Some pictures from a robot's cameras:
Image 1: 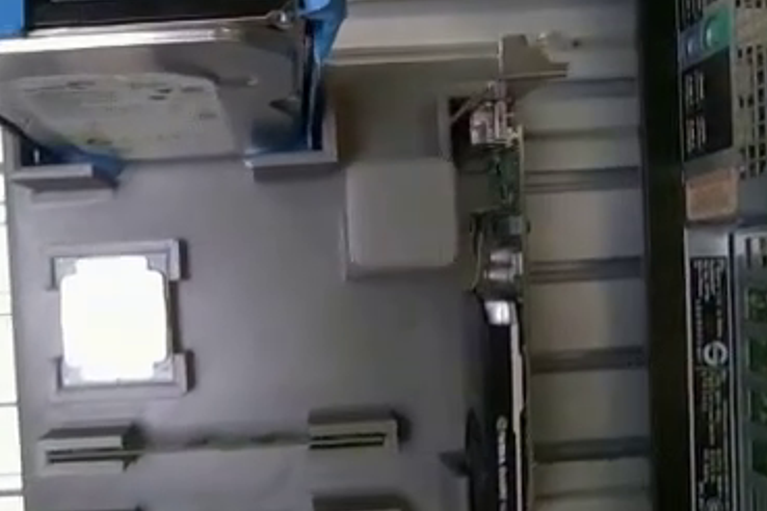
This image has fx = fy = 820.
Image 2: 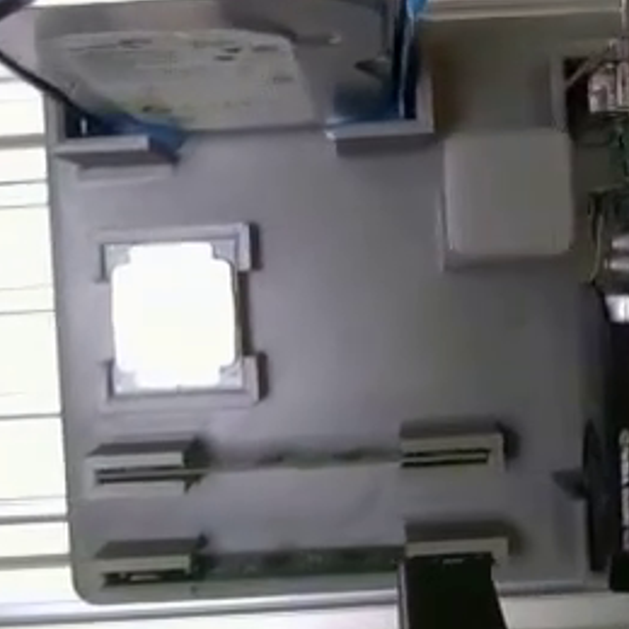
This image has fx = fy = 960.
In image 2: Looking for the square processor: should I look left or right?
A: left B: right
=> A
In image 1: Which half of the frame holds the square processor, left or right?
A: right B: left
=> B
